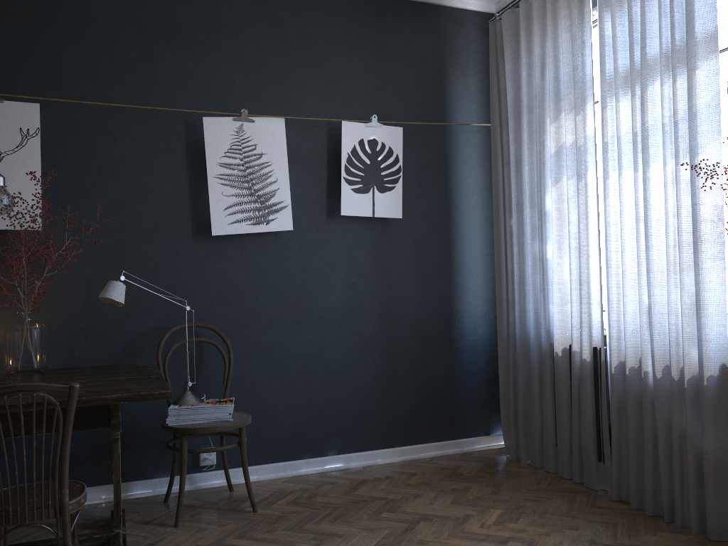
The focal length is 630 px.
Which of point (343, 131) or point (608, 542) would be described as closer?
point (608, 542)

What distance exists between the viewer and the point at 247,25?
369cm

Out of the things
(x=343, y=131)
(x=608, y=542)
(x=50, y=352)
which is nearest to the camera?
(x=608, y=542)

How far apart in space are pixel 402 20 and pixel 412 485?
9.41 ft

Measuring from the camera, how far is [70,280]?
3.31 meters

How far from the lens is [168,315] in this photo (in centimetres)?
349

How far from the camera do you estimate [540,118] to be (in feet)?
11.9

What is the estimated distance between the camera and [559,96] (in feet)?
11.5

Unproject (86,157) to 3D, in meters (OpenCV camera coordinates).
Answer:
(-1.48, -0.67, 3.35)

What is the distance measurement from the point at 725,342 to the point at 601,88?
1.34m

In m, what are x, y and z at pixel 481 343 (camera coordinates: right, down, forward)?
(0.79, 0.40, 4.22)

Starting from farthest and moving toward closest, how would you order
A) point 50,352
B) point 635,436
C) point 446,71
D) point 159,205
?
point 446,71 → point 159,205 → point 50,352 → point 635,436

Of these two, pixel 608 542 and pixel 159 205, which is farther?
pixel 159 205

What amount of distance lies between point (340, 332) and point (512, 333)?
3.53 feet

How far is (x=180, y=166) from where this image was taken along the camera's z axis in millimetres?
3530

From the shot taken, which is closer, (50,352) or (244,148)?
(50,352)

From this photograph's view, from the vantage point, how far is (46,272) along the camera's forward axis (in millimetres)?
3267

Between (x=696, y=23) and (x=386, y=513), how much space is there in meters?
2.55

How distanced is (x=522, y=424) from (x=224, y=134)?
245 cm

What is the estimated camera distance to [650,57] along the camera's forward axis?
9.37 feet

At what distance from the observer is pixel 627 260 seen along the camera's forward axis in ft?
9.80

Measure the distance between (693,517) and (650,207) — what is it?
134cm

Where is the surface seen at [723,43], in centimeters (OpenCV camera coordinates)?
(167, -112, 293)
